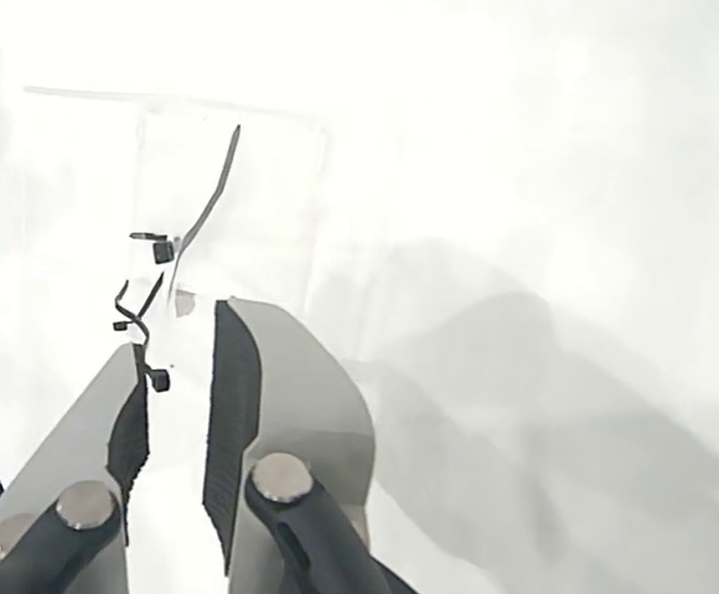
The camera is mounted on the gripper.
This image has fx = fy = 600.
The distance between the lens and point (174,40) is 19 cm.
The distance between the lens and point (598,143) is 12 cm.
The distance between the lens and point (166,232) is 20 cm.
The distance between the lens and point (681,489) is 11 cm.
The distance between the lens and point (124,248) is 22 cm.
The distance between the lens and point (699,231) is 11 cm.
